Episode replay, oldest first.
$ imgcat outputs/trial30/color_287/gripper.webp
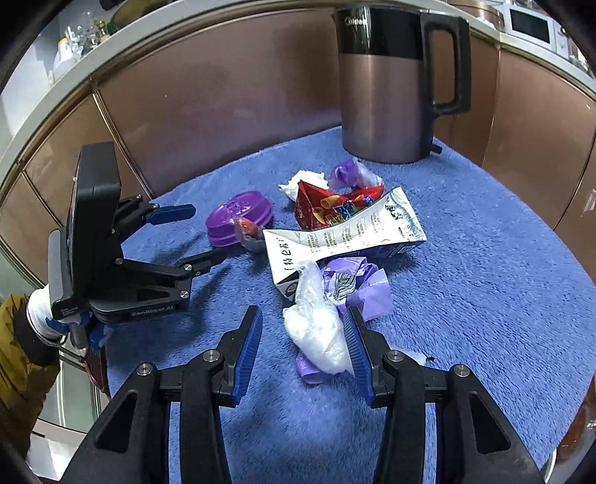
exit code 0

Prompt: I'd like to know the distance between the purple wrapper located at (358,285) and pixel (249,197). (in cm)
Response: approx. 16.9 cm

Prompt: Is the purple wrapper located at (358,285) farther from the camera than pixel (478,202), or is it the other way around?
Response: pixel (478,202)

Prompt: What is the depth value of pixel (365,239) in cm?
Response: approx. 16.9 cm

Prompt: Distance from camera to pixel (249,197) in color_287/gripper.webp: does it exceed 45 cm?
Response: nope

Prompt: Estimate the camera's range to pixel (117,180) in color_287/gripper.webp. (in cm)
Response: approx. 8.7 cm

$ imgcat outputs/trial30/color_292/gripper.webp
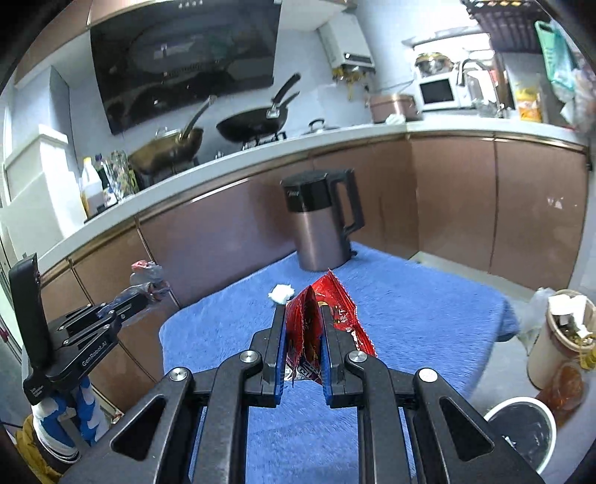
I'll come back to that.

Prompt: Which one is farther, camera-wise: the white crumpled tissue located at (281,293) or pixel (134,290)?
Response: the white crumpled tissue located at (281,293)

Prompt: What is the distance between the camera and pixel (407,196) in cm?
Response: approx. 103.3 cm

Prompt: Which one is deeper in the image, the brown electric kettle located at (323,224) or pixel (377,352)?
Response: the brown electric kettle located at (323,224)

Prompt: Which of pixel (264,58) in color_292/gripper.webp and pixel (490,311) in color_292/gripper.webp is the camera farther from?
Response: pixel (264,58) in color_292/gripper.webp

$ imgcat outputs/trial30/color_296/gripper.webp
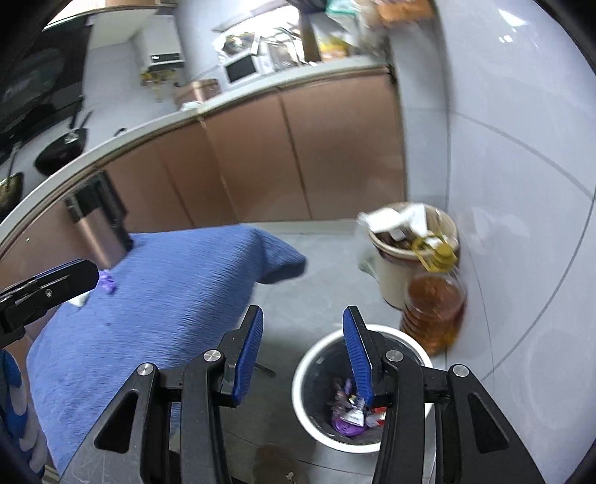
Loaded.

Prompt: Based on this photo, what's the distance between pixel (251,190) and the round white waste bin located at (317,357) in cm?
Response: approx. 93.7 cm

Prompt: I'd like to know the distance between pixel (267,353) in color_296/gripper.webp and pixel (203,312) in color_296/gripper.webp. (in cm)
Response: approx. 50.9 cm

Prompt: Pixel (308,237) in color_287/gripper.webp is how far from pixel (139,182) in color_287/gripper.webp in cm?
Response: approx. 39.5 cm

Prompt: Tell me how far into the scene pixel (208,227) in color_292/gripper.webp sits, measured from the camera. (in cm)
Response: approx. 60.1 cm

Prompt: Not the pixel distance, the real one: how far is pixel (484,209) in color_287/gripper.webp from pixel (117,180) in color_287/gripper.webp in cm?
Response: approx. 35.5 cm

